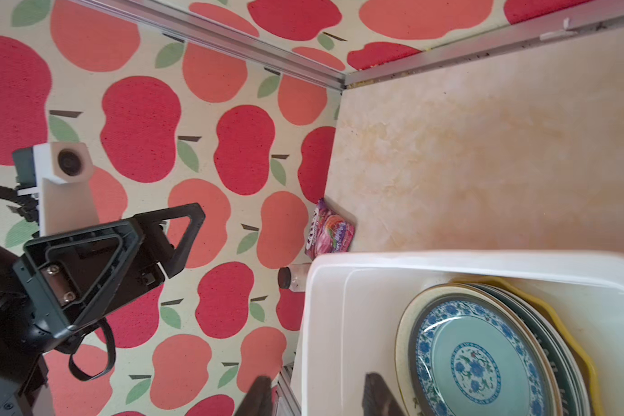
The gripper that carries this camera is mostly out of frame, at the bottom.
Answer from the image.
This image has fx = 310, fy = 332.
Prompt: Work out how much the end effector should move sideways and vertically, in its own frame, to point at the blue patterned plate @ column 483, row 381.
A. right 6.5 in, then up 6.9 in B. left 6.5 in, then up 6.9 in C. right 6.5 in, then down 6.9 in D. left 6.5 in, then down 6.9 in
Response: C. right 6.5 in, then down 6.9 in

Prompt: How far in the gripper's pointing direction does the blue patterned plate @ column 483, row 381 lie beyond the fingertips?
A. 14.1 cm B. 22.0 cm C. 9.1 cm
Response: A. 14.1 cm

